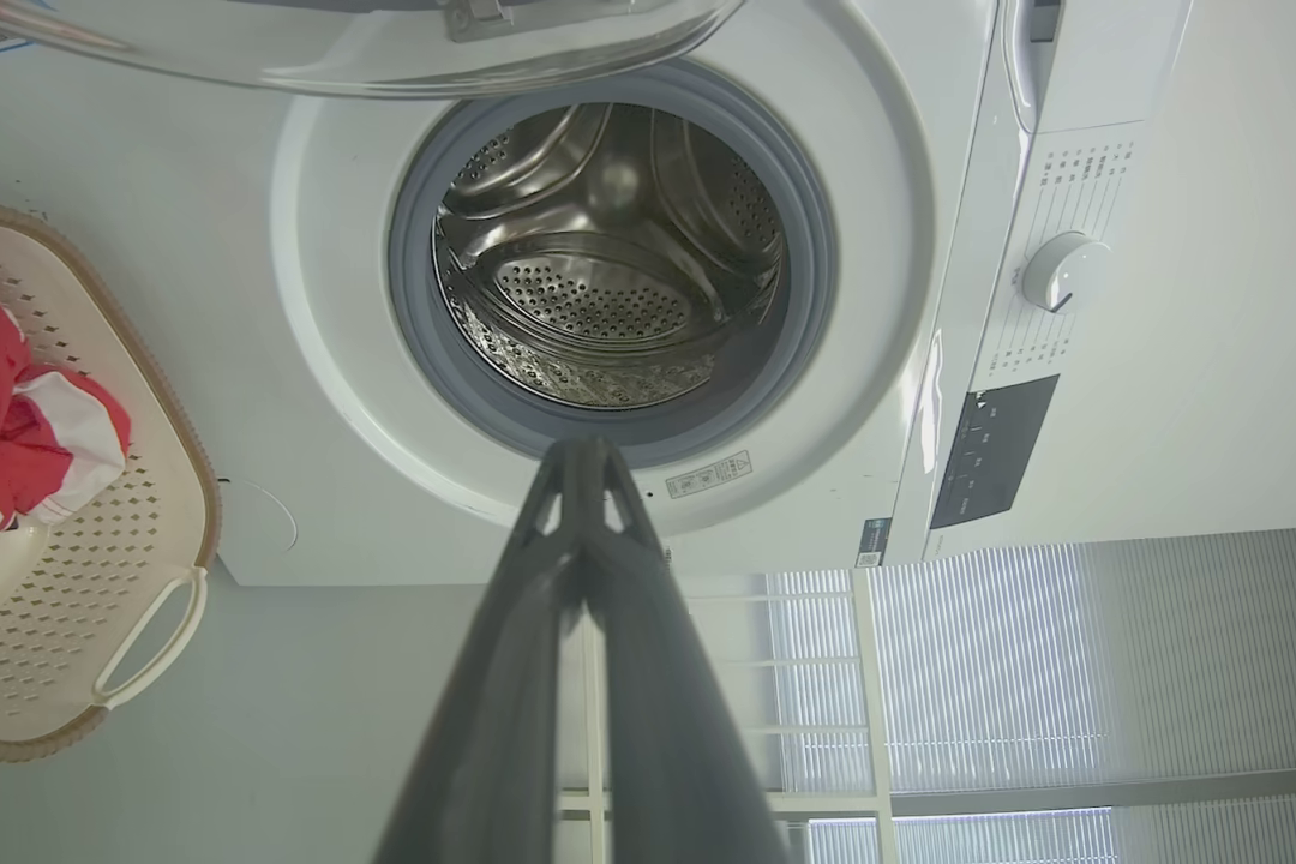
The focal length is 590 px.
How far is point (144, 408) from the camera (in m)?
0.444
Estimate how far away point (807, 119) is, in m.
0.381
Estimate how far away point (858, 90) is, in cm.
36.7
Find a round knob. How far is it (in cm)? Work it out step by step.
Location: (1062, 274)
Endpoints: (1045, 310), (1083, 234)
Size in the image = √((1083 - 1045)² + (310 - 234)²) = 85 px
True size ≈ 5.7 cm
Distance = focal length × true size / size in the image = 590 × 5.7 / 85 = 39.6 cm
